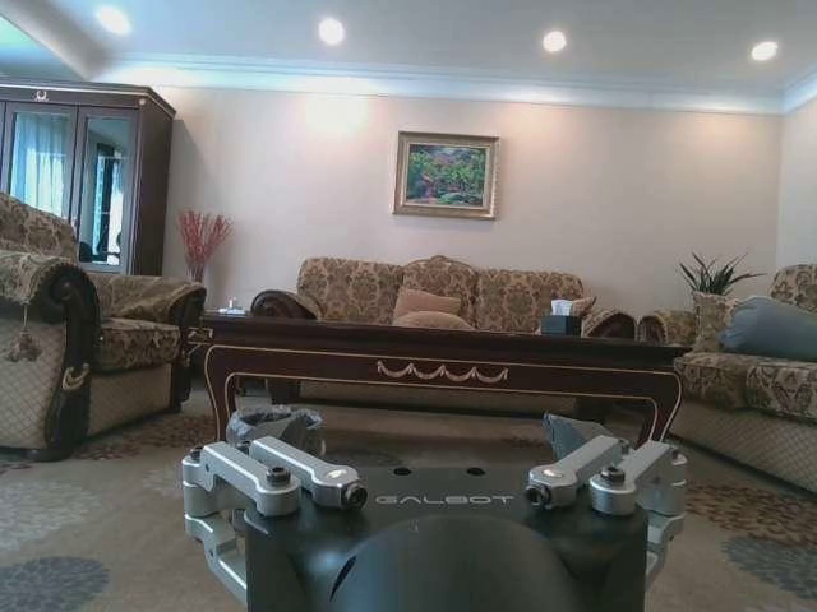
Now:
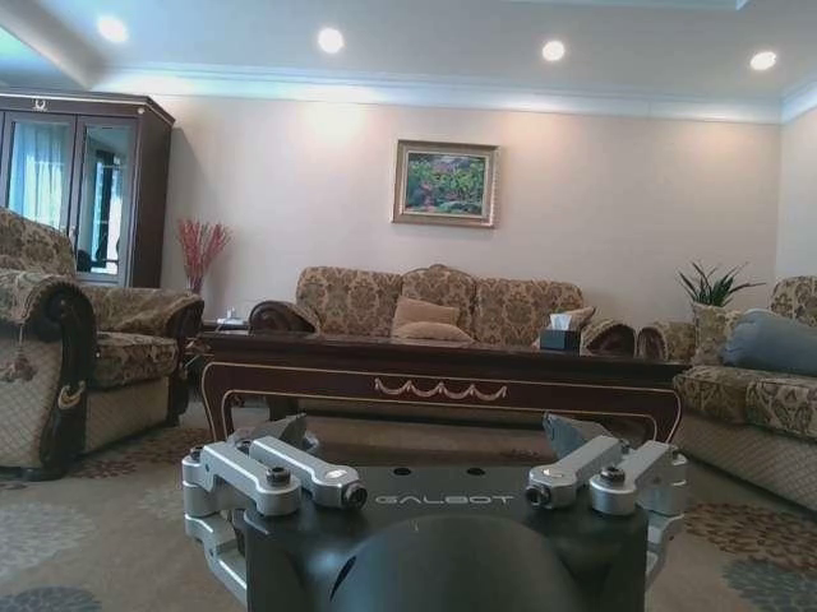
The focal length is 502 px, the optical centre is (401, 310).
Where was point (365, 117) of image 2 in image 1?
[365, 109]
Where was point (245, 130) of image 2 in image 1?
[246, 122]
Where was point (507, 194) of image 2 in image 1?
[508, 185]
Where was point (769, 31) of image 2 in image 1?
[770, 20]
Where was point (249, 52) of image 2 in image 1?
[250, 43]
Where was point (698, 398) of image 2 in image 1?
[699, 383]
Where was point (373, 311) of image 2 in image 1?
[374, 302]
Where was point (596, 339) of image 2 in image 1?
[597, 328]
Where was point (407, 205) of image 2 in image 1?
[408, 197]
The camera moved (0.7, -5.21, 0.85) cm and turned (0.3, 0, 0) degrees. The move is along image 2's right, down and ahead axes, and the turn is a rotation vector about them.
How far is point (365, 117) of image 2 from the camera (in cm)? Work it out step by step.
In image 1: (365, 109)
Lens distortion: small
Corrected for the turn = (365, 109) rotated by (-0.3, 0, 0) degrees = (365, 112)
Parallax in y = 112 - 117 = -5 px, too small to triangulate
Depth by eye ≈ 397.7 cm
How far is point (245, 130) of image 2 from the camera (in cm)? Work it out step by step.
In image 1: (246, 122)
Lens distortion: small
Corrected for the turn = (246, 122) rotated by (-0.3, 0, 0) degrees = (246, 125)
Parallax in y = 125 - 130 = -5 px, too small to triangulate
Depth by eye ≈ 398.9 cm
